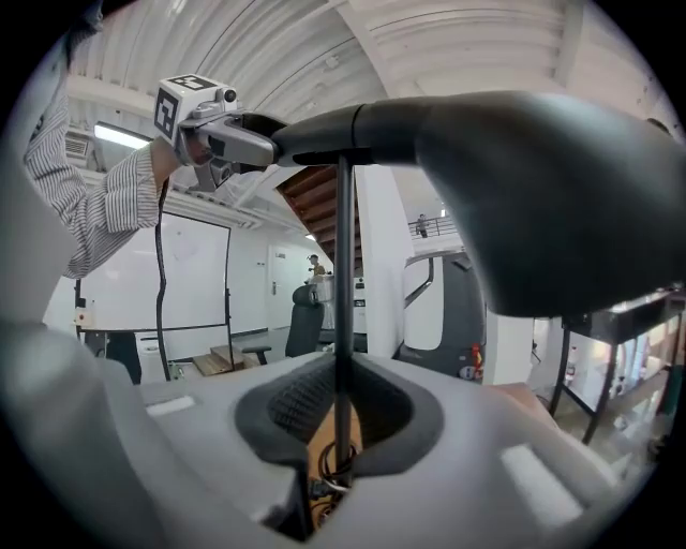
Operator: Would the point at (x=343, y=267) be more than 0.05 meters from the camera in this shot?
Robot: Yes
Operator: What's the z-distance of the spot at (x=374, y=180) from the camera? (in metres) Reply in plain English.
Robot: Maybe 1.57 meters.
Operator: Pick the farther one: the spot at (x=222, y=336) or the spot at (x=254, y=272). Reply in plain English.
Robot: The more distant is the spot at (x=254, y=272).
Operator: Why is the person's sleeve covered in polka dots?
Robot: The sleeve isn't polka-dotted; it has stripes.
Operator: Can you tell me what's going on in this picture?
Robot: A fisheye view of a bright indoor workspace shows an arm in the upper left holding a gripper-like device with black-and-white markers, with dark and grey equipment close to the camera.
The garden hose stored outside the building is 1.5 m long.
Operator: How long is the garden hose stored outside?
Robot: The garden hose is 1.5 m long.
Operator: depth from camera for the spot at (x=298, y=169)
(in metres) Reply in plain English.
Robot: About 1.76 meters from the camera.
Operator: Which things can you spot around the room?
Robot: Whiteboard, office chair, wooden-looking stairs, ceiling light, door, black pole, cables
